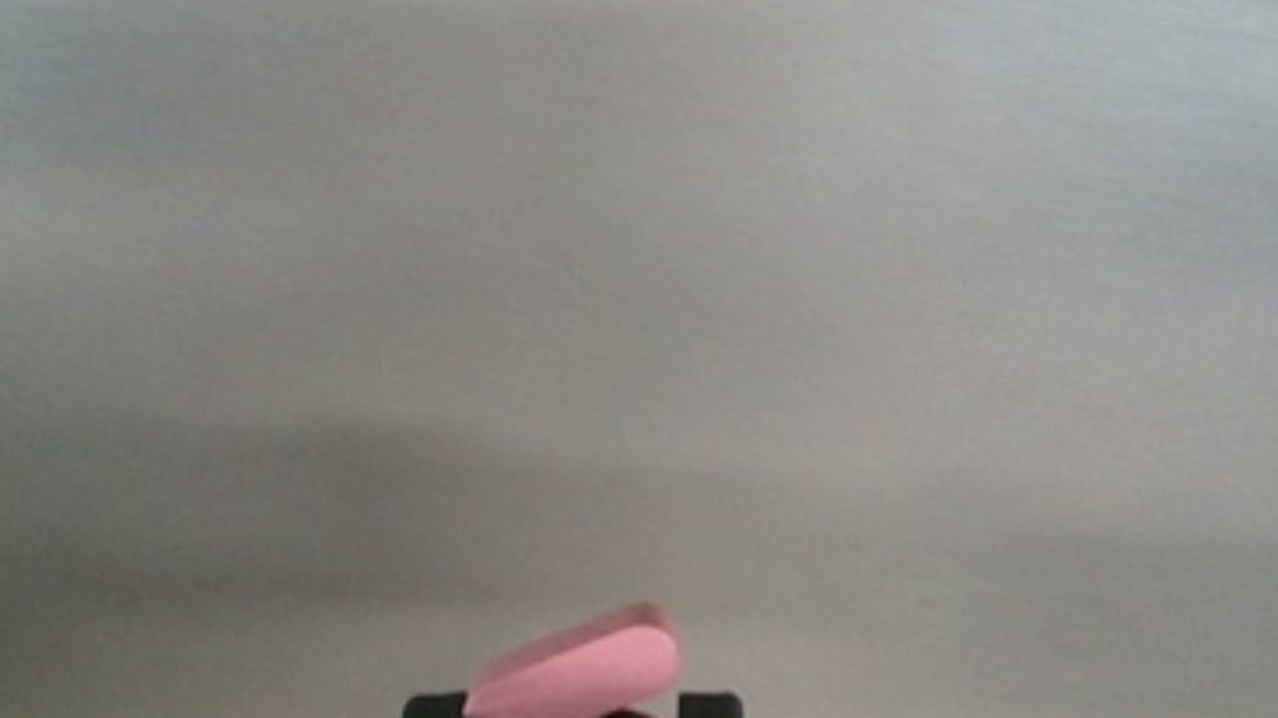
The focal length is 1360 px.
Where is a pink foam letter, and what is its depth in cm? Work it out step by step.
Pixel: (572, 688)
Edge pixels: (468, 715), (676, 642)
Apparent size = sqrt((676 - 468)**2 + (715 - 642)**2) = 220 px
Actual size ~ 2.4 cm
Distance = focal length * actual size / apparent size = 1360 * 2.4 / 220 = 14.8 cm
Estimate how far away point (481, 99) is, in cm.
23.4
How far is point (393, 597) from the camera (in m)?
0.251
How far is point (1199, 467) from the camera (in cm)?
24.2
